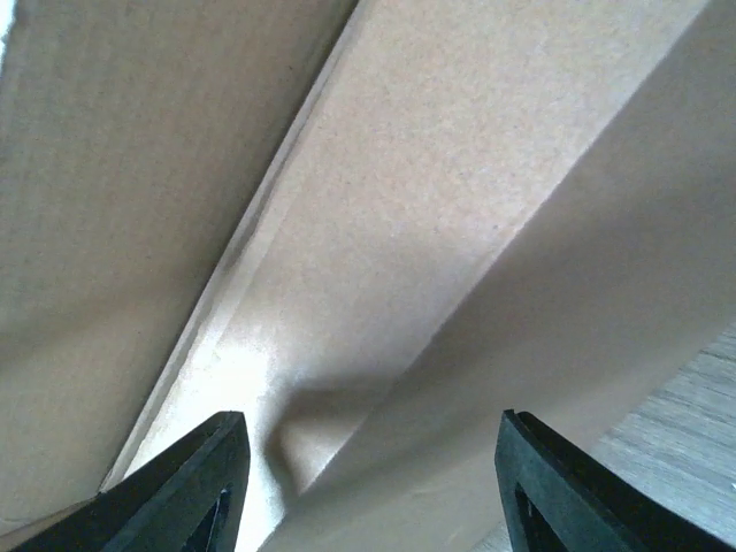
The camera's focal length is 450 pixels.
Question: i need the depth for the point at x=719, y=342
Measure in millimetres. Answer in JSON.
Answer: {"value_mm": 187}

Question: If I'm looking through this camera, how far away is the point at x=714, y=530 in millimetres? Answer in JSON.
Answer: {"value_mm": 176}

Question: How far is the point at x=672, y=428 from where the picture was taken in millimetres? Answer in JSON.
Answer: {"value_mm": 193}

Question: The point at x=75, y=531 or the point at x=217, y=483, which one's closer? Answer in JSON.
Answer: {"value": "point at x=75, y=531"}

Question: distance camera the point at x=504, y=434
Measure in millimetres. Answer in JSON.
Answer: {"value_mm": 91}

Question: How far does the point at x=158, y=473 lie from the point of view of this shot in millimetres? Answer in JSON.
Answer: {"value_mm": 67}

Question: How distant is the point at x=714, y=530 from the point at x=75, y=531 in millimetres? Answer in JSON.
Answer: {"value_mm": 223}

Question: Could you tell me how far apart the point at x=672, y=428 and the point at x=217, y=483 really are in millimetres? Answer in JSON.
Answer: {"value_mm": 196}

